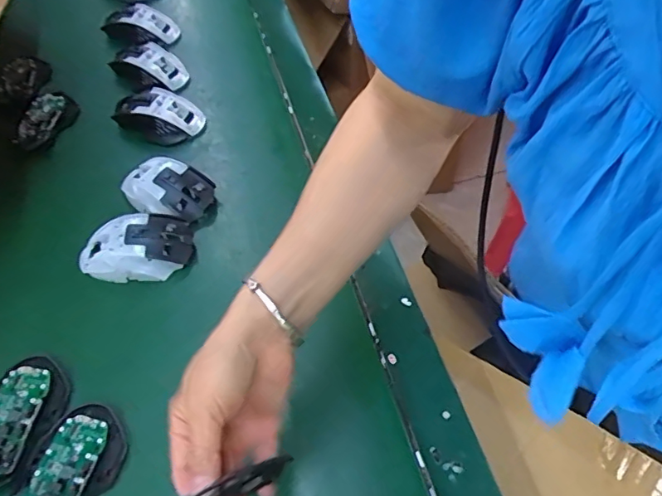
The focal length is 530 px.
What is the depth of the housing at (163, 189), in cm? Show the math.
Edge pixels: (122, 181), (215, 200)
Physical size ~ 10.7 cm
Size in pixels = sqrt((215 - 122)**2 + (200 - 181)**2) = 95 px
Depth = focal length * physical size / size in pixels = 530 * 10.7 / 95 = 59.7 cm
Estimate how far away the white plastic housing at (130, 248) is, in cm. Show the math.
Edge pixels: (79, 254), (195, 248)
Physical size ~ 12.1 cm
Size in pixels = sqrt((195 - 79)**2 + (254 - 248)**2) = 116 px
Depth = focal length * physical size / size in pixels = 530 * 12.1 / 116 = 55.3 cm
